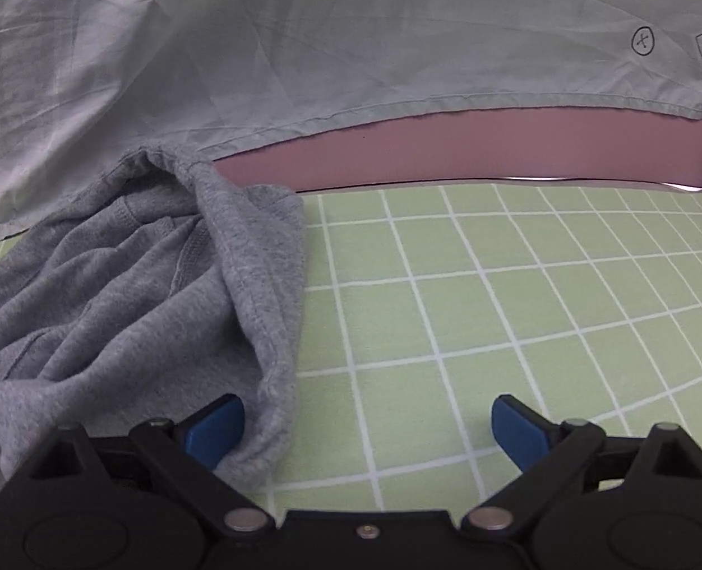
the gray hoodie at pixel column 127, row 299 distance from point column 352, row 349 ... 9.9 cm.
farther item, the gray hoodie at pixel column 127, row 299 vs point column 230, row 414 ... The gray hoodie at pixel column 127, row 299.
shallower of point column 428, row 505 and point column 626, row 416 ... Point column 428, row 505.
real distance point column 414, row 101 to point column 230, row 414 ... 21.4 cm.
